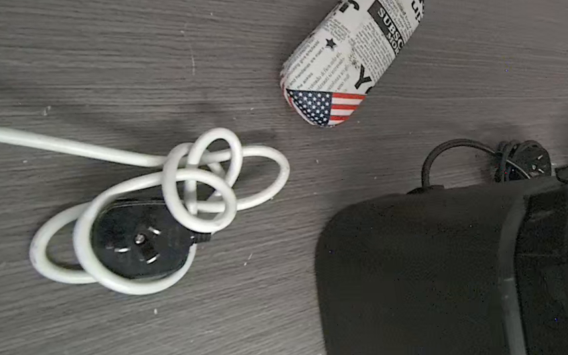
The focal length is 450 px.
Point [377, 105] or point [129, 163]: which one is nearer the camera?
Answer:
point [129, 163]
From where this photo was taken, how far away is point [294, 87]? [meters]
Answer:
around 0.339 m
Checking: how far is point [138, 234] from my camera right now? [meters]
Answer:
around 0.292 m
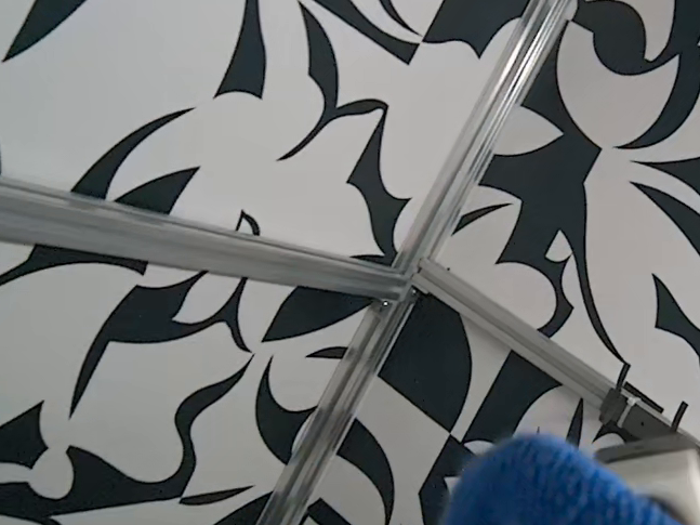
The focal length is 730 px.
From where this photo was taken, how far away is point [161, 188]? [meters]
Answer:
around 0.725 m
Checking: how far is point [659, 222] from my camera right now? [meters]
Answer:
around 0.818 m
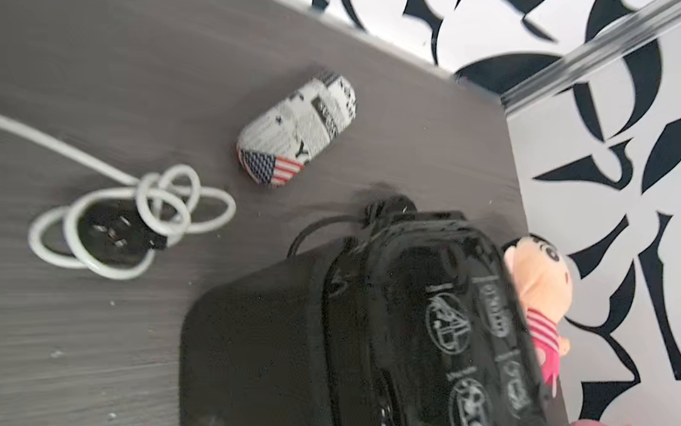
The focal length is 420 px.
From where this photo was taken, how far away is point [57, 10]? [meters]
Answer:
around 0.360 m
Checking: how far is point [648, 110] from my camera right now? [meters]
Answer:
around 0.615 m
